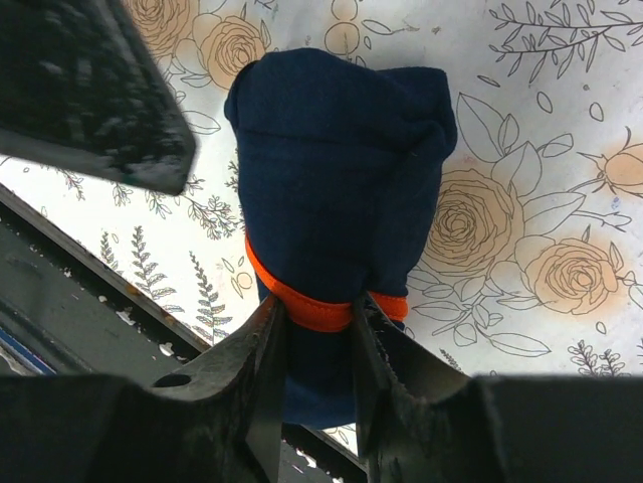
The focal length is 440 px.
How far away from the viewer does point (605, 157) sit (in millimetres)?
137

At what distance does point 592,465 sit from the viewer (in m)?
0.030

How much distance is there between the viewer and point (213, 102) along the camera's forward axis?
173mm

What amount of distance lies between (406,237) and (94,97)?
0.085m

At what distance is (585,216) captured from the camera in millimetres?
143

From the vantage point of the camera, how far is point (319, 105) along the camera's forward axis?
0.366ft

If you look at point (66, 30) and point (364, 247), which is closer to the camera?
point (66, 30)

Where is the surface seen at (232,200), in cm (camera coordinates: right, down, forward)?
(-3.7, -1.7, 18.0)

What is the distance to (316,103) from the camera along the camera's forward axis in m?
0.112

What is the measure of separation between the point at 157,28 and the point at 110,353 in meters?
0.155

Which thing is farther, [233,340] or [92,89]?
[233,340]

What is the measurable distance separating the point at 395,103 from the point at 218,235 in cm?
10.3

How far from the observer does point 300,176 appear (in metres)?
0.117

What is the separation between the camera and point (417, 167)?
116 mm

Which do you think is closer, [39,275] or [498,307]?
[498,307]

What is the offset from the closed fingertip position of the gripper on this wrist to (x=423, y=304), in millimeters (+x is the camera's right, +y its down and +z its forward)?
(40, 4, 16)

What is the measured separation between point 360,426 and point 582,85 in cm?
12.3

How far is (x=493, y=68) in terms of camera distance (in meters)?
0.142

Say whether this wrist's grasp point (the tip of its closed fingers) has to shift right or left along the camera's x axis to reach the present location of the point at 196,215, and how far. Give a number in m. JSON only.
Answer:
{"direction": "left", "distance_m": 0.053}

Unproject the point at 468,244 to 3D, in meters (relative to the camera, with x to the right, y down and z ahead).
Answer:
(0.053, 0.001, 0.156)

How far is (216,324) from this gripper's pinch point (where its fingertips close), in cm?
6.8

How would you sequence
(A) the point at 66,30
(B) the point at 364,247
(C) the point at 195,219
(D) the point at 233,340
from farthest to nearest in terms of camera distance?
(C) the point at 195,219 > (B) the point at 364,247 > (D) the point at 233,340 > (A) the point at 66,30

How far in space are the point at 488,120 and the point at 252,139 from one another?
0.080m

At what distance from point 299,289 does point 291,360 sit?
25 millimetres

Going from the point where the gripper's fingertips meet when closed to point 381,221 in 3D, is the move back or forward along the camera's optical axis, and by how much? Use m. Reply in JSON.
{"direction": "back", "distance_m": 0.030}

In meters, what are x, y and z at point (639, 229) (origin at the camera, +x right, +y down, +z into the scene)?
(0.103, -0.004, 0.139)

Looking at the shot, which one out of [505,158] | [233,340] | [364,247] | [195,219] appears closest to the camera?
[233,340]
